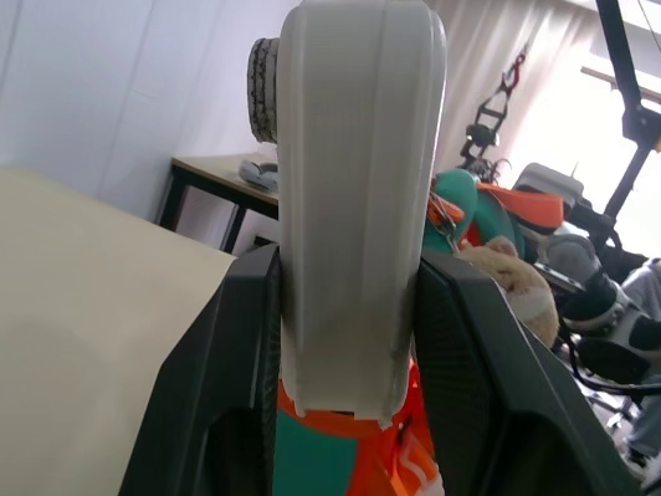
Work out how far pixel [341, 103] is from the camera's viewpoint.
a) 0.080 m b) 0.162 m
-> a
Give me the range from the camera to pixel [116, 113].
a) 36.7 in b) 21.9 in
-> a
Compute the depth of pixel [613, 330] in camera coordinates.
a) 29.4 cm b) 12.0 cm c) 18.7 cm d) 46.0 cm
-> d
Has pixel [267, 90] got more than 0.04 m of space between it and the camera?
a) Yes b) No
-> a
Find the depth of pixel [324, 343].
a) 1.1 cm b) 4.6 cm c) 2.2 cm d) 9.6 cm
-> d
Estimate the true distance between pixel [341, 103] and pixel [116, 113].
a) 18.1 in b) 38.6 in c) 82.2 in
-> b
